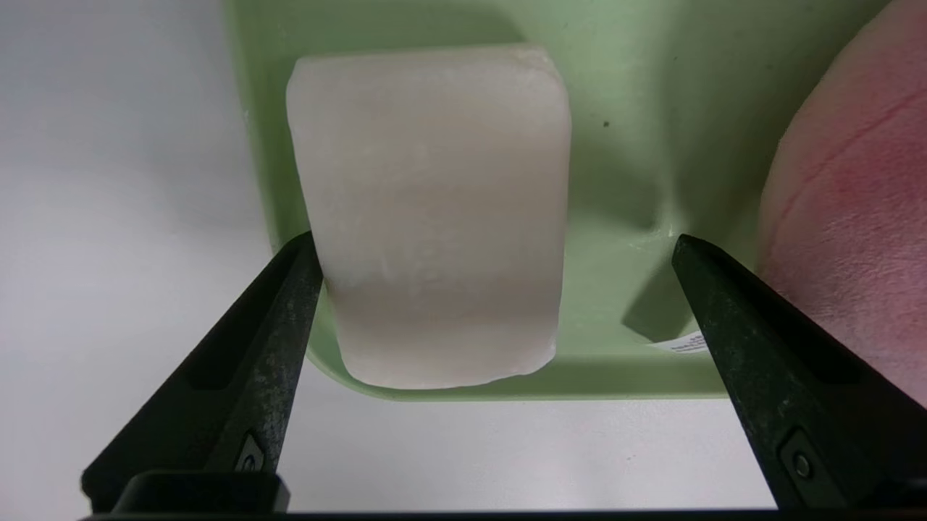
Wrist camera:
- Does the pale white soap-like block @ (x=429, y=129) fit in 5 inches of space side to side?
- yes
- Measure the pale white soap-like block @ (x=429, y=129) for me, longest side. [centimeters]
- 8.4 centimeters
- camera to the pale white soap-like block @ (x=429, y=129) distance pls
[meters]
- 0.097 meters
